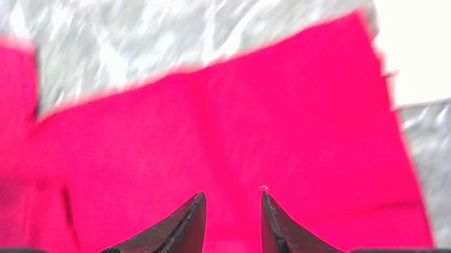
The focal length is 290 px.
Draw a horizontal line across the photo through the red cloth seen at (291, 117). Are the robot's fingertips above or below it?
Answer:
The robot's fingertips appear below the red cloth seen at (291, 117) in the photo.
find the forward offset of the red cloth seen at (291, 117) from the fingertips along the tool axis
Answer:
149 mm along the approach axis.
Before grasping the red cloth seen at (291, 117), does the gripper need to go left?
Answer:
no
